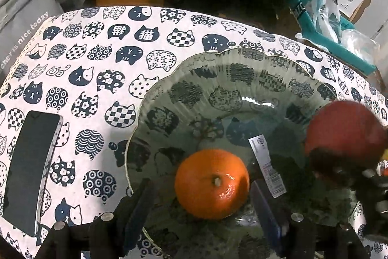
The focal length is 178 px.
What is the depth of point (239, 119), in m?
0.212
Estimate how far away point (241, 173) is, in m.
0.138
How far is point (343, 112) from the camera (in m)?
0.097
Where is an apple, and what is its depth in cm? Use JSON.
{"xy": [345, 128], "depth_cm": 9.3}
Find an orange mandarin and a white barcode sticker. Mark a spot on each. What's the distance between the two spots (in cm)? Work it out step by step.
Orange mandarin: at (211, 183), depth ~ 12.8 cm
White barcode sticker: at (266, 168), depth ~ 18.9 cm
Gap across the image ~ 6.6 cm
Depth gap = 18.9 - 12.8 = 6.1 cm
Distance = sqrt(gap across the image**2 + depth gap**2) = sqrt(6.6**2 + 6.1**2) = 9.0 cm
